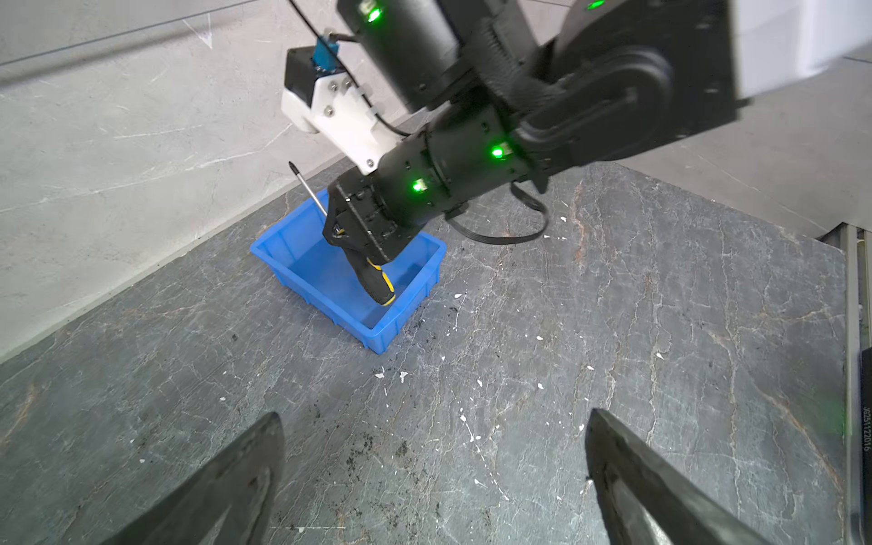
**Question:** Still short of the blue bin at <310, 265> after the jaws advance 7.4 inches straight ahead? Format: JSON
**Answer:** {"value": true}

**Question:** Which way, and how far, should the hand shift sideways to be centered on the screwdriver at <374, 279> (inches)? Format: JSON Count right as positive.
**Answer:** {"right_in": -2.1}

**Question:** Do we move right or left to line up with the blue bin at <310, 265>? Format: JSON
**Answer:** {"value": "left"}

**Question:** How far ahead along the tool axis is the screwdriver at <374, 279> from the TCP (inches)? Format: JSON
**Answer:** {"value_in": 7.4}

